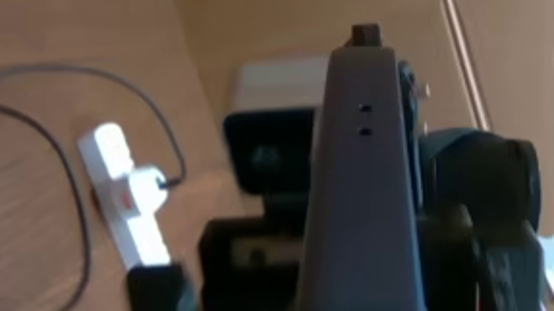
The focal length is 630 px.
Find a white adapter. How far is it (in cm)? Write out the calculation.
Position in the image: (128, 184)
Edges: (101, 206), (163, 183)
Apparent size = √((163 − 101)² + (206 − 183)²) = 66 px
Physical size ≈ 6.8 cm
Depth = focal length × physical size / apparent size = 630 × 6.8 / 66 = 64.9 cm
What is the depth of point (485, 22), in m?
1.014
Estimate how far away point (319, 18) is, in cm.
104.5
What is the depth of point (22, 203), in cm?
56.7
